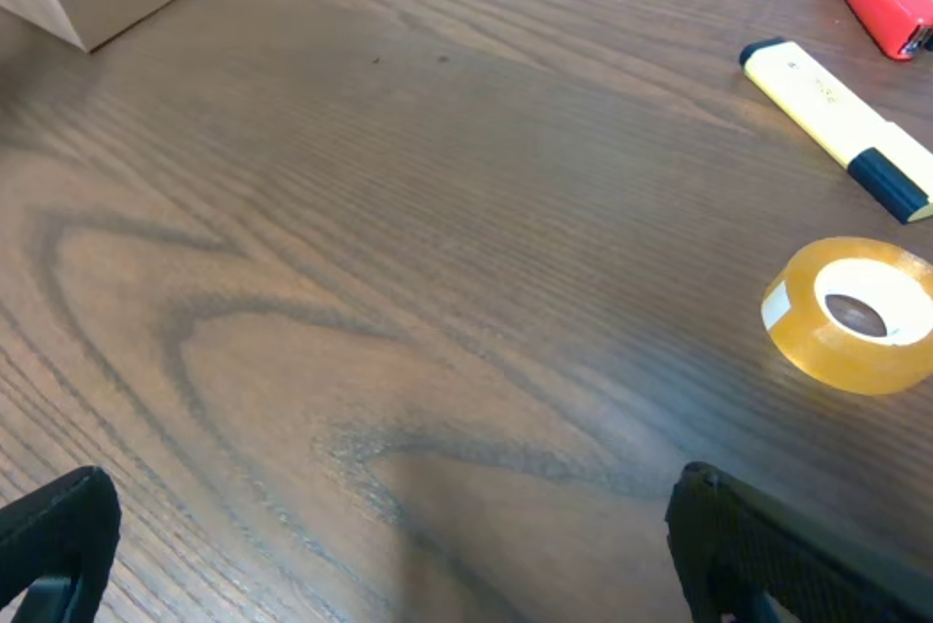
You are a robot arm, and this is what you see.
<question>how far left-right is the highlighter at (896,169) relative to the hand</question>
<answer>Right: 8.2 inches.</answer>
<question>What is the forward (approach-axis) distance from the jaw tips to the highlighter at (896,169)?</question>
<answer>6.4 inches.</answer>
<question>in the cam frame, jaws up or down toward the highlighter at (896,169)</question>
<answer>Up.</answer>
